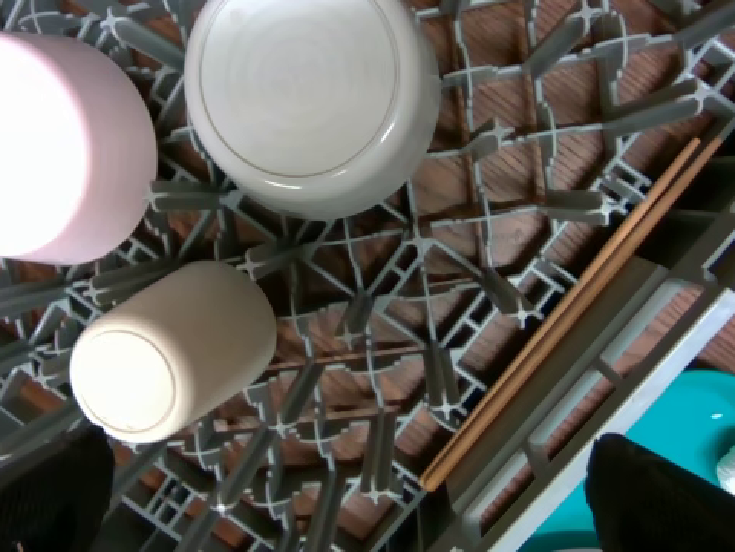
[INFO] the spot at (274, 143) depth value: 8.0 in
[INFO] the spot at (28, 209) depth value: 8.6 in
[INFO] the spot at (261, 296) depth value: 10.8 in
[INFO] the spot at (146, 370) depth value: 7.7 in
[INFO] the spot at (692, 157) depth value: 10.5 in
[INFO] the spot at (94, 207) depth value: 9.0 in
